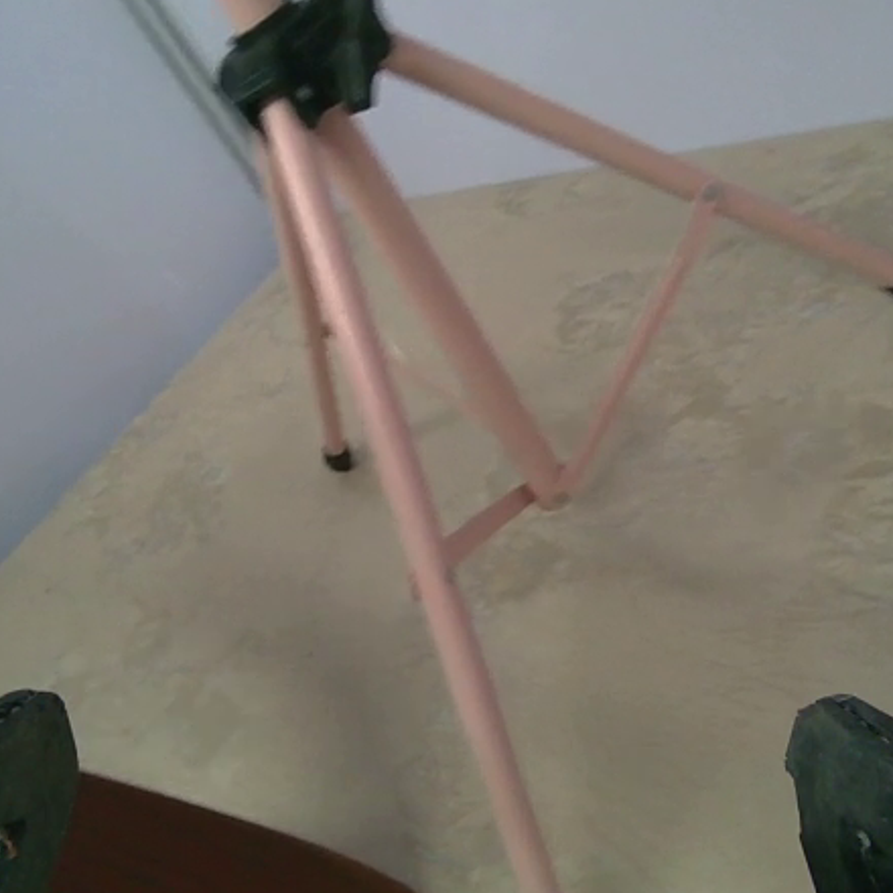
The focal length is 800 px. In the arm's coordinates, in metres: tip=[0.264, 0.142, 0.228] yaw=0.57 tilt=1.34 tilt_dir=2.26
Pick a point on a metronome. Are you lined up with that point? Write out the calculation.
Metronome: pixel (185, 881)
Where the gripper would land if it went straight down: below the picture
Offset right in the picture ≈ -0.148 m
Offset up in the picture ≈ 0.049 m
Picture right, in the arm's axes = (cos(yaw), sin(yaw)) = (cos(0.57), sin(0.57)) = (0.842, 0.540)
Picture up, in the arm's axes = (-sin(yaw), cos(yaw)) = (-0.540, 0.842)
Move = offset right * picture right + offset up * picture up = -0.148 * (0.842, 0.540) + 0.049 * (-0.540, 0.842) = (-0.151, -0.039) m
Goal = tip + move = (0.264, 0.142) + (-0.151, -0.039) = (0.113, 0.103) m
Length of the move = sqrt((-0.151)^2 + (-0.039)^2) = 0.156 m
Lined up (within 0.02 m)? 0.156 >= 0.02, so no
